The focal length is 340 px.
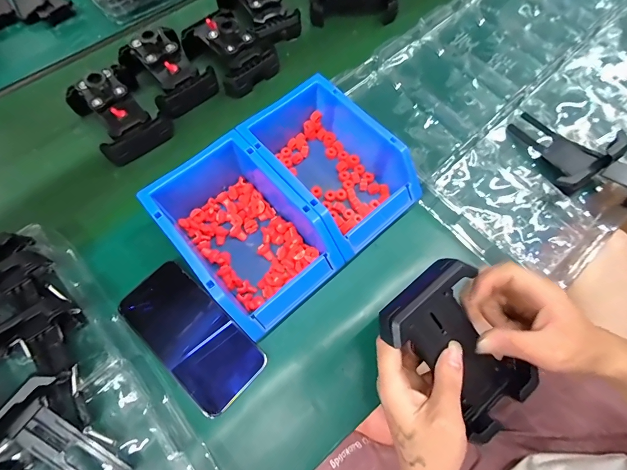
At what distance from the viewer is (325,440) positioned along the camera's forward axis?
326 millimetres

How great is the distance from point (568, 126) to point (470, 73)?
0.486 ft

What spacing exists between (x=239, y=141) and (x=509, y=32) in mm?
458

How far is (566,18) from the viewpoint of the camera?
526mm

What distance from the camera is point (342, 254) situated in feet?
1.145

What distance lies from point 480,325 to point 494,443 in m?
0.291

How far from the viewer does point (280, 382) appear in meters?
0.343

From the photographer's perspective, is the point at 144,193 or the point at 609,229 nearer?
the point at 144,193

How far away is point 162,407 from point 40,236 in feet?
0.758

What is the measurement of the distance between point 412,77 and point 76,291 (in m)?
0.499

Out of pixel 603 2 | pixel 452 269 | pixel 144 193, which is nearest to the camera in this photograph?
pixel 452 269

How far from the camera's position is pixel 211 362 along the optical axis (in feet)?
1.081

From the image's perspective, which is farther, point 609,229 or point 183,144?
point 183,144

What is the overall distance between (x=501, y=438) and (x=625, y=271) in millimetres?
292

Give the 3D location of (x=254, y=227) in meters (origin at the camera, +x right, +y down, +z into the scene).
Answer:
(-0.069, -0.008, 0.393)

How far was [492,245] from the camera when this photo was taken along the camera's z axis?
0.376 meters

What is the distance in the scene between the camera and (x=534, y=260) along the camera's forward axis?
0.378m

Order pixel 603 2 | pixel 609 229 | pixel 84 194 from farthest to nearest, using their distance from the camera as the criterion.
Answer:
1. pixel 603 2
2. pixel 84 194
3. pixel 609 229

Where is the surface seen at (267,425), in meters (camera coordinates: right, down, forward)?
(-0.044, 0.183, 0.325)

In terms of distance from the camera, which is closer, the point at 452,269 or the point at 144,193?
the point at 452,269

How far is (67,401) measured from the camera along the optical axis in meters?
0.318

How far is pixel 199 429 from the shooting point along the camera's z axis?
1.046 ft

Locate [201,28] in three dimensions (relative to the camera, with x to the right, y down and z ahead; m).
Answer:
(-0.165, -0.304, 0.496)
